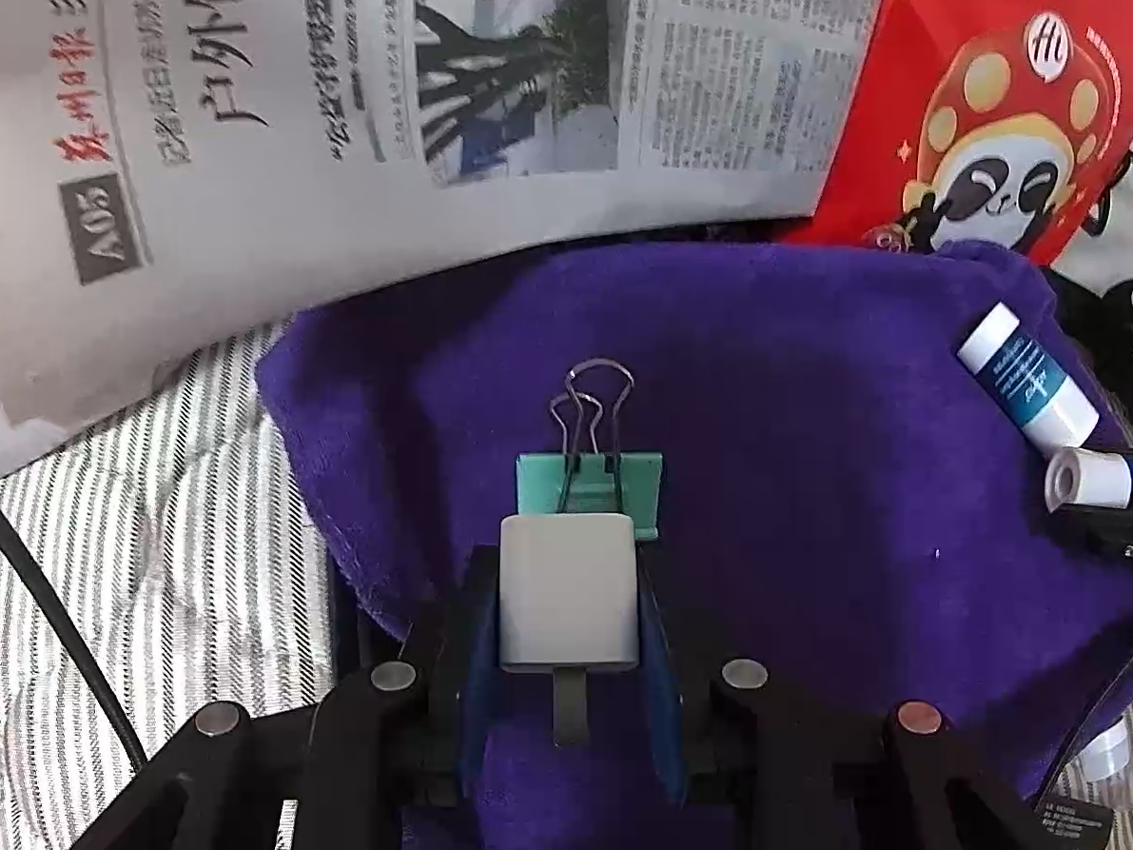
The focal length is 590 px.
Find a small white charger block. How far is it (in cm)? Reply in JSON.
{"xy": [566, 568], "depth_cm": 10.2}
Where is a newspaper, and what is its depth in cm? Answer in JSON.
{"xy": [297, 31], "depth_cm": 10.7}
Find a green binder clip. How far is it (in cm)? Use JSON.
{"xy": [572, 483], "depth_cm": 16.2}
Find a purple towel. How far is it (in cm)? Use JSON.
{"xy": [851, 504], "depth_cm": 18.5}
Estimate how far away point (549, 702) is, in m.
0.142
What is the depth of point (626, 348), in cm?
20.3
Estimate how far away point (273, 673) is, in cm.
14.2
